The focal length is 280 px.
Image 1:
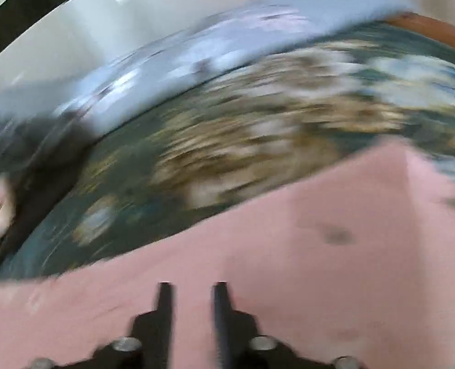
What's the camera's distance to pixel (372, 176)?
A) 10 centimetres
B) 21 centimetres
B

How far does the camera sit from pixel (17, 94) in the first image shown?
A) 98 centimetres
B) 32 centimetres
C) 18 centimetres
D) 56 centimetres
A

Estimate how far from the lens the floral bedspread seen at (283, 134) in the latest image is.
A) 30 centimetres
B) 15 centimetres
A

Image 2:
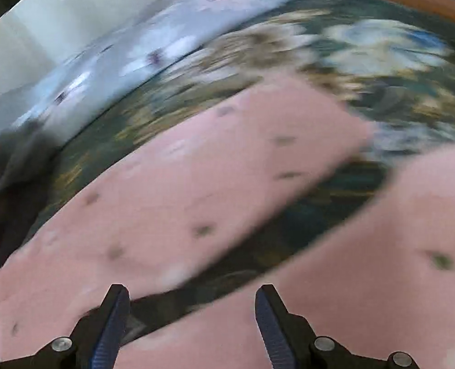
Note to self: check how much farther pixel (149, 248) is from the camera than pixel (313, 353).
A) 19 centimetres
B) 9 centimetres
A

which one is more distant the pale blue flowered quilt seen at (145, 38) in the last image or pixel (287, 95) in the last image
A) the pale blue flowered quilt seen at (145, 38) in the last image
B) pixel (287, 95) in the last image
A

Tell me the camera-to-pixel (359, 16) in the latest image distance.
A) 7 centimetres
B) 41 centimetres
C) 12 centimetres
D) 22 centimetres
B

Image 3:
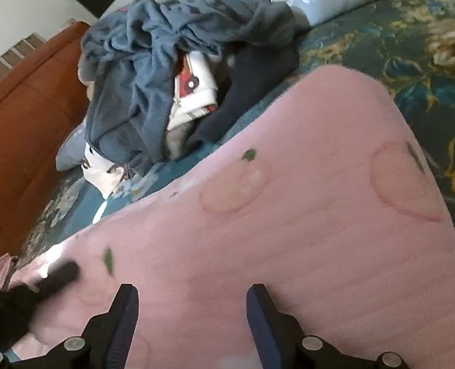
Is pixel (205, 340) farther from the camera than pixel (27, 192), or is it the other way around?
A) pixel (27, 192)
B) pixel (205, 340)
A

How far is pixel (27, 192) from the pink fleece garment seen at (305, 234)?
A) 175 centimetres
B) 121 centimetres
B

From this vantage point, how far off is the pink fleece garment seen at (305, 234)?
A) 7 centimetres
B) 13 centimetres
B

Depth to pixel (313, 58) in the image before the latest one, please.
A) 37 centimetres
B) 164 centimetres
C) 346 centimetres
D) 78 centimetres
A

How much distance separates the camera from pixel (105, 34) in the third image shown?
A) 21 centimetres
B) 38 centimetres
B

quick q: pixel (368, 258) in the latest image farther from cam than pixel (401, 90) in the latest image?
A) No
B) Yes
A

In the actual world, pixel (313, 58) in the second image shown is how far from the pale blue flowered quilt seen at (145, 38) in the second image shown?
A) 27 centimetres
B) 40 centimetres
B

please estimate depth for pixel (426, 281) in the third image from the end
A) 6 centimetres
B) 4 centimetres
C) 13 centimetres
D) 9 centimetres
C

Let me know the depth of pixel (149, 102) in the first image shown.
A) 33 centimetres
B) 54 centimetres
B

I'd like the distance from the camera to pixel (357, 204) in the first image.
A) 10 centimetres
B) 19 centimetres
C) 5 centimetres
B

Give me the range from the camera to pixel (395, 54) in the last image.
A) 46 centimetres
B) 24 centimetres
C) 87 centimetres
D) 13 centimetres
B

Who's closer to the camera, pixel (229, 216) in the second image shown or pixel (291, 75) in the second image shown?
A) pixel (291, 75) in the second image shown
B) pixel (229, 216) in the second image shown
B

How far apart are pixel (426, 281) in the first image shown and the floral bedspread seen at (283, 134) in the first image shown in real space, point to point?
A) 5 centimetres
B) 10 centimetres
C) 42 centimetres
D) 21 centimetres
D

